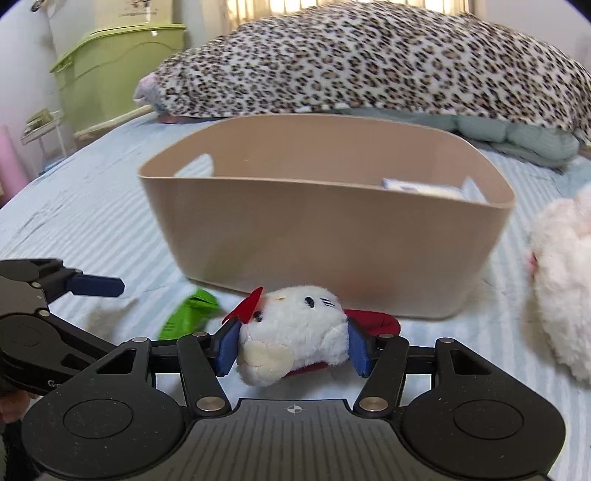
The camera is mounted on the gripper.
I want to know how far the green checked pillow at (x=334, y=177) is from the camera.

I can't answer that: there isn't a green checked pillow in the photo.

Let me know how far beyond point (x=312, y=250) the leopard-print blanket at (x=369, y=63) sits along the viewing direction.

The gap is 31.8cm.

